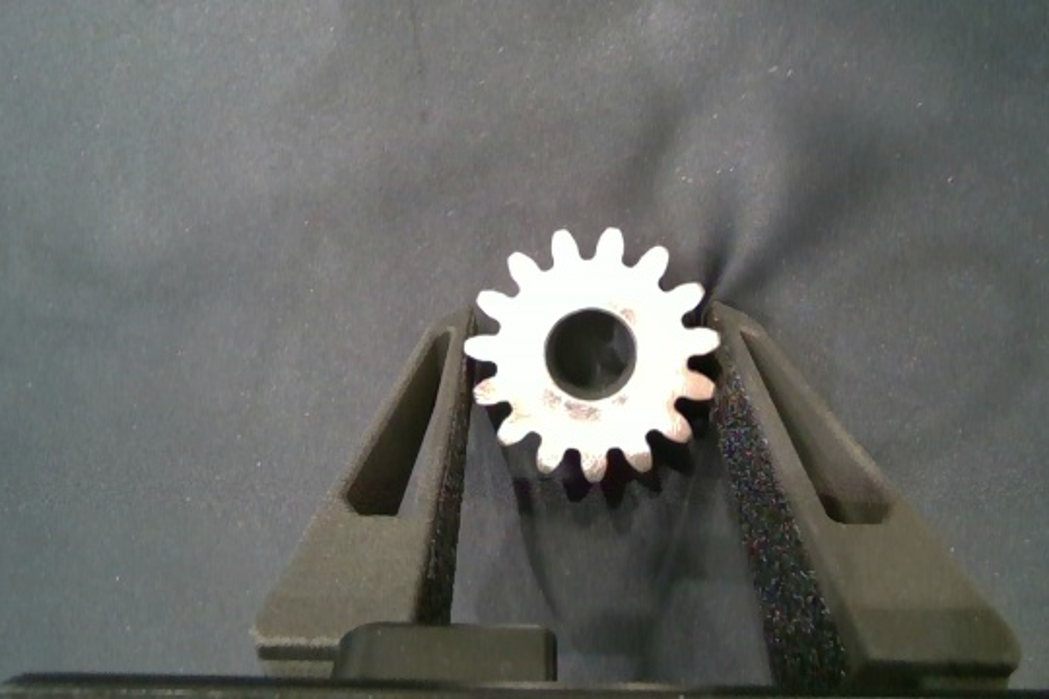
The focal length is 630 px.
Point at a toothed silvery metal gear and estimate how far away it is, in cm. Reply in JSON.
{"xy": [589, 350], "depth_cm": 12.0}
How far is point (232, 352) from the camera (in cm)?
13.3
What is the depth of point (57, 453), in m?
0.139
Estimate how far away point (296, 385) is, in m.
0.132
